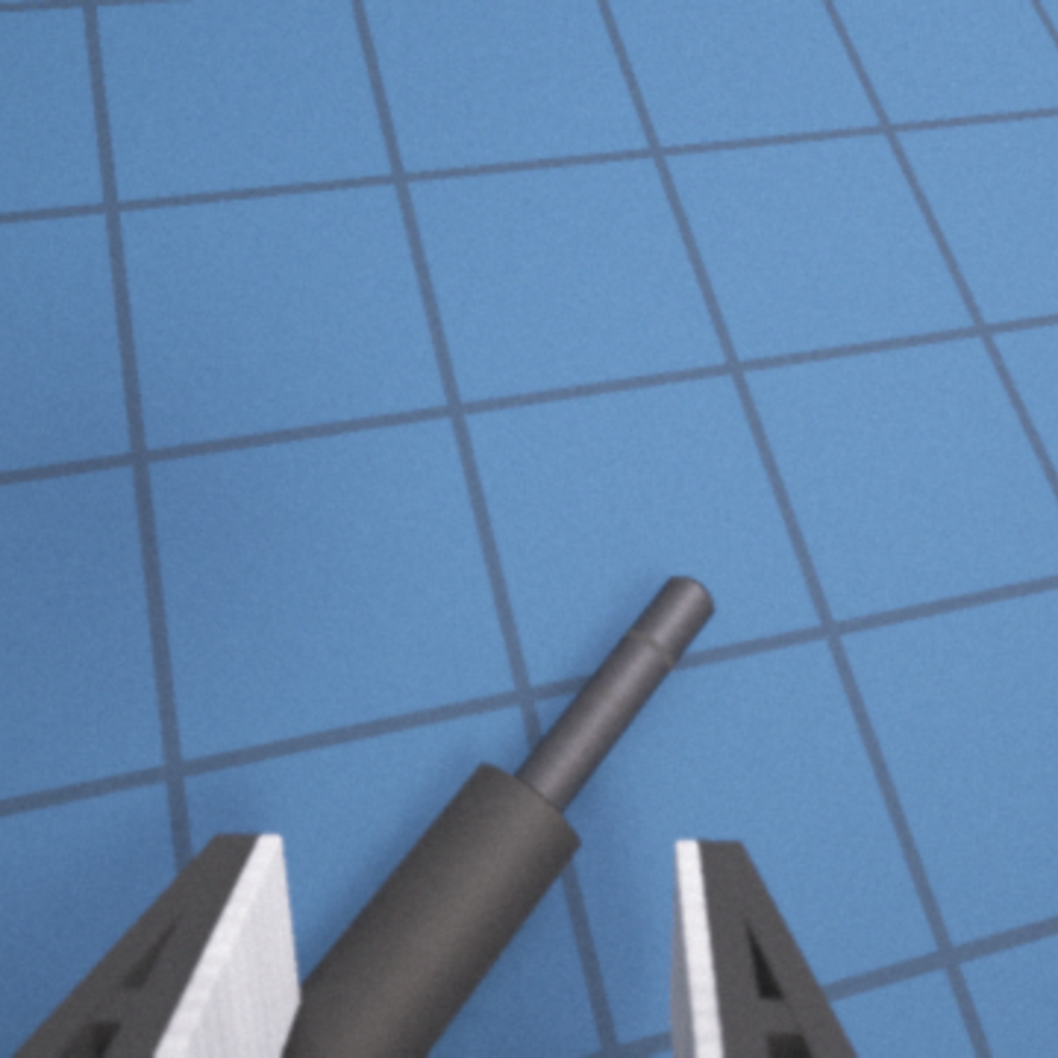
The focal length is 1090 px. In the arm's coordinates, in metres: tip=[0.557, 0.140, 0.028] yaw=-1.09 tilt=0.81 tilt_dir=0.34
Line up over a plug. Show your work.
Plug: pixel (483, 862)
Going straight down, the gripper lands at: (477, 928)
Offset right in the image ≈ 0.001 m
Offset up in the image ≈ 0.005 m
Image right, in the arm's axes = (cos(yaw), sin(yaw)) = (cos(-1.09), sin(-1.09)) = (0.462, -0.887)
Image up, in the arm's axes = (-sin(yaw), cos(yaw)) = (0.887, 0.462)
Move = offset right × image right + offset up × image up = 0.001 × (0.462, -0.887) + 0.005 × (0.887, 0.462) = (0.005, 0.001) m
Target = tip + move = (0.557, 0.140) + (0.005, 0.001) = (0.562, 0.141) m
Length of the move = √(0.005² + 0.001²) = 0.005 m
Already lined up (within 0.02 m)? 0.005 < 0.02, so yes
